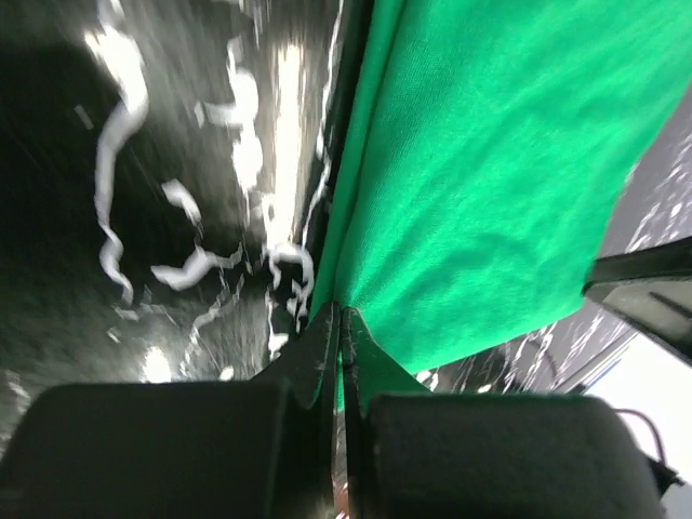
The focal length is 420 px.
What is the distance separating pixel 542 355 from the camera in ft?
1.327

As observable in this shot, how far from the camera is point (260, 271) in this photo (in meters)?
0.133

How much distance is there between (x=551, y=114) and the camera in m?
0.176

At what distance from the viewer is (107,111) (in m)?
0.086

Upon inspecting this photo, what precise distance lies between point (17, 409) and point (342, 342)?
84 mm

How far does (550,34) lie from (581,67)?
1.22 inches

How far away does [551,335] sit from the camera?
0.388 meters

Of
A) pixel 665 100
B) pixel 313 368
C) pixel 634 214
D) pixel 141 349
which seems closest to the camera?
pixel 313 368

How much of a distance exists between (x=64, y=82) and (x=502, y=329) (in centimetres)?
21.6

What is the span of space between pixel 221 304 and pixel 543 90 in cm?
14.7

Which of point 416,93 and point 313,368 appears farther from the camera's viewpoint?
point 416,93

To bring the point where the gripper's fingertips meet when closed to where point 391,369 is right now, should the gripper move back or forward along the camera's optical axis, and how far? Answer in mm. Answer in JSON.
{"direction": "back", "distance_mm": 60}

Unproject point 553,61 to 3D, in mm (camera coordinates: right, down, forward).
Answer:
(79, -78, 160)

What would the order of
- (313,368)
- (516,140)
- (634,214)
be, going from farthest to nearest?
(634,214) → (516,140) → (313,368)

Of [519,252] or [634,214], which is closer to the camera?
[519,252]

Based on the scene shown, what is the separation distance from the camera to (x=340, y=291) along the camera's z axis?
150mm

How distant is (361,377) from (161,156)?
2.64 inches

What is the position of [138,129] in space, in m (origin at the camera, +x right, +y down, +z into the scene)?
(-0.045, -0.029, 0.091)

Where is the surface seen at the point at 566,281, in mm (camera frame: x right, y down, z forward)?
(128, 11, 245)

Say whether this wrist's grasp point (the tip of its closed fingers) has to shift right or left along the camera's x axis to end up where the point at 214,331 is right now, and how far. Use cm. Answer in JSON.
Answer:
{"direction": "left", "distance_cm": 4.0}

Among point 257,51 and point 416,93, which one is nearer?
point 257,51

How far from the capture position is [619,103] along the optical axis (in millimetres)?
204

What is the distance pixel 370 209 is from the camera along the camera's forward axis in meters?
0.143

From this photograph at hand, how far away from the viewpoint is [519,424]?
0.107ft

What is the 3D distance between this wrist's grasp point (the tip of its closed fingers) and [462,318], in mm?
81

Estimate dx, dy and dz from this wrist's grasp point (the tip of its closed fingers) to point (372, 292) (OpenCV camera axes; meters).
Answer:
(0.012, -0.008, 0.015)
